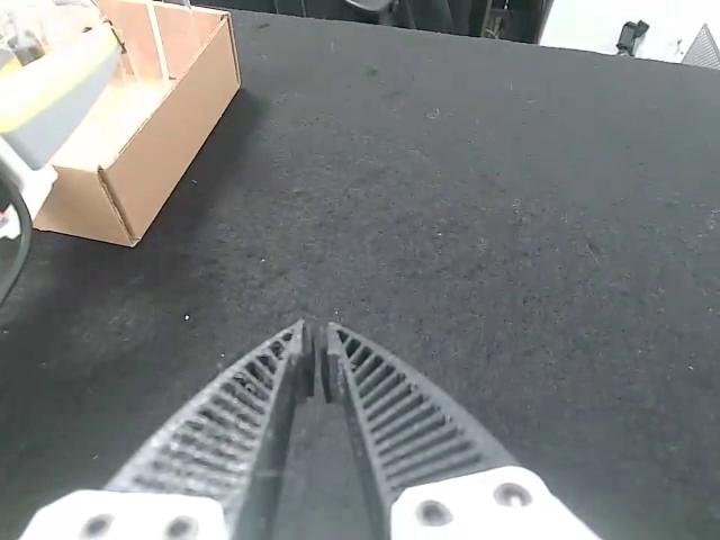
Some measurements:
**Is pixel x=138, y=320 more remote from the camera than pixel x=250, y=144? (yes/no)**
no

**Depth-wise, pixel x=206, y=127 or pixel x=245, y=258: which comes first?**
Pretty sure it's pixel x=245, y=258.

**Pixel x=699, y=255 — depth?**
29.2 centimetres from the camera.

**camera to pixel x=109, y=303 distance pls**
Looks like 26.3 centimetres.

